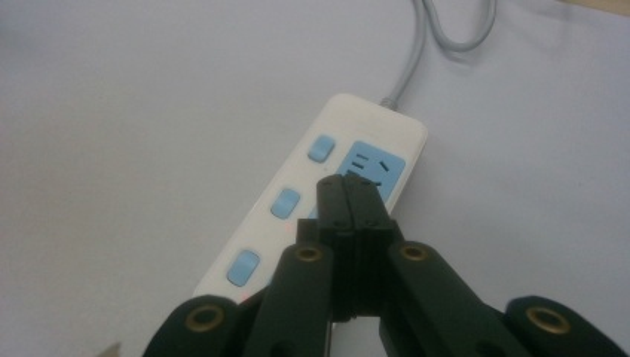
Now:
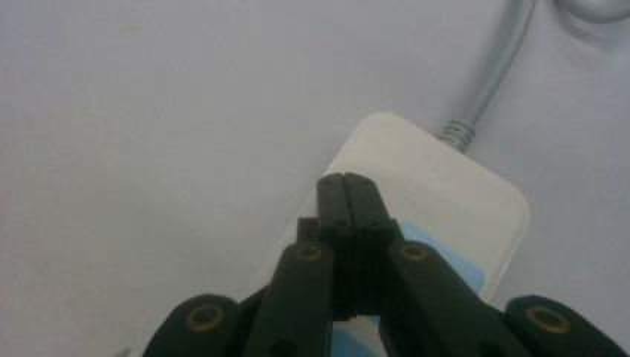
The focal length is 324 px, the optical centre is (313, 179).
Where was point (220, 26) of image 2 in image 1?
[248, 72]
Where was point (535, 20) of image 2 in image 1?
[430, 54]
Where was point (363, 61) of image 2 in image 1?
[333, 82]
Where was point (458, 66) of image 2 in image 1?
[389, 80]
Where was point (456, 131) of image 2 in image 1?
[388, 104]
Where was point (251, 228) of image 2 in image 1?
[274, 172]
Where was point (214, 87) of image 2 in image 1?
[247, 102]
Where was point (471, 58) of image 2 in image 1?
[396, 76]
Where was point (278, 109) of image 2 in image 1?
[285, 110]
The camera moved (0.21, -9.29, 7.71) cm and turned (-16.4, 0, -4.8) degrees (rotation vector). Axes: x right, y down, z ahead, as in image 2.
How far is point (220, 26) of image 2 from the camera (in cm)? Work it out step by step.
Same point in image 1: (248, 72)
Lens distortion: small
Without the rotation = (248, 72) rotated by (16.4, 0, 4.8) degrees = (253, -51)
Disparity in y = -51 − 26 = -77 px
Pixels from centre = -51 − 179 = -230 px
Depth = (focal length × move down − pixels from centre × move ahead) ÷ disparity = (324 × (-9.29) − (-230) × 7.71) ÷ (-77) = (-3009.96 − (-1773.3)) ÷ (-77) = -1236.66 ÷ (-77) = 16.1 cm
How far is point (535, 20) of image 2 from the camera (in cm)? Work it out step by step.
Same point in image 1: (430, 54)
Lens distortion: small
Without the rotation = (430, 54) rotated by (16.4, 0, 4.8) degrees = (466, -56)
Disparity in y = -56 − 20 = -76 px
Pixels from centre = -56 − 179 = -235 px
Depth = (focal length × move down − pixels from centre × move ahead) ÷ disparity = (324 × (-9.29) − (-235) × 7.71) ÷ (-76) = (-3009.96 − (-1811.85)) ÷ (-76) = -1198.11 ÷ (-76) = 15.8 cm
